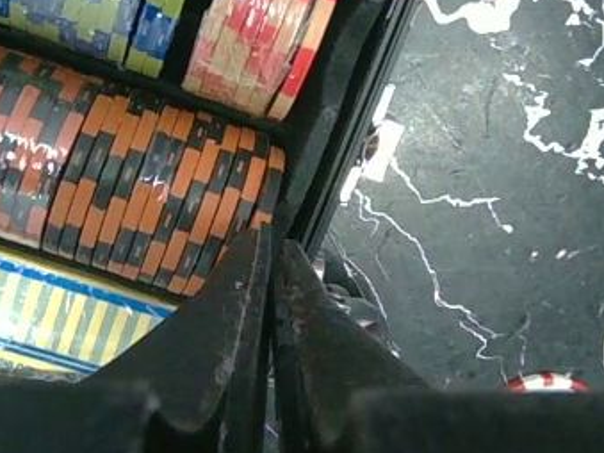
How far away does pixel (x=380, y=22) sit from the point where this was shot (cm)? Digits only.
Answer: 15
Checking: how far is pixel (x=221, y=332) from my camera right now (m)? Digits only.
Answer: 0.09
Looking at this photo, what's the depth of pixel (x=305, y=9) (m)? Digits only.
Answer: 0.14
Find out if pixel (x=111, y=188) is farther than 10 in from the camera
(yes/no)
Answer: No.
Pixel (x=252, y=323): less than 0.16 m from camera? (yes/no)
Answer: Yes.
